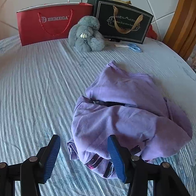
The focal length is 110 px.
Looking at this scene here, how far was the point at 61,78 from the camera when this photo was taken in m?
0.251

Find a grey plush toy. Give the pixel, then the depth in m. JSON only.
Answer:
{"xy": [87, 34], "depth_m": 0.309}

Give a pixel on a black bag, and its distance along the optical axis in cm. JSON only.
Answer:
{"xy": [122, 21], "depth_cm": 37.2}

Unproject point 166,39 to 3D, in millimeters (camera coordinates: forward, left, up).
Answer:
(790, -654, 553)

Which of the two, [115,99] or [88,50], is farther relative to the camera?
[88,50]

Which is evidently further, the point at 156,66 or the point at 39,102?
the point at 156,66

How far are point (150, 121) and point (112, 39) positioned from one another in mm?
410

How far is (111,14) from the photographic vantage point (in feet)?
1.112

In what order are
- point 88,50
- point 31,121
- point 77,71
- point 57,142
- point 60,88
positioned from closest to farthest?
point 57,142 → point 31,121 → point 60,88 → point 77,71 → point 88,50

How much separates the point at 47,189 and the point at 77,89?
207 millimetres

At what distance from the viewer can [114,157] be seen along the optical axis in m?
0.089

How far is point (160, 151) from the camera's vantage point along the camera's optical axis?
0.121 meters

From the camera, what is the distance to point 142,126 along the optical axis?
13.6 cm

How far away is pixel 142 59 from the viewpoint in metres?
0.394

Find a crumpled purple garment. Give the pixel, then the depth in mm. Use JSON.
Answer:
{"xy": [129, 116], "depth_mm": 145}

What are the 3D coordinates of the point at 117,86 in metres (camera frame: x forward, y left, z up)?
(0.201, -0.036, 0.022)

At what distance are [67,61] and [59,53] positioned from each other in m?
0.053

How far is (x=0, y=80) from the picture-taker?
21.5 cm

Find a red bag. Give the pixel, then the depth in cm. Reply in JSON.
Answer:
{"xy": [53, 23], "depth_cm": 30.2}

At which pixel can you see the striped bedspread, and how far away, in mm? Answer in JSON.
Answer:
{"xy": [21, 98], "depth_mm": 200}

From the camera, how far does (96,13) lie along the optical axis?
1.058 feet

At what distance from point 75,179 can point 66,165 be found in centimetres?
2.8
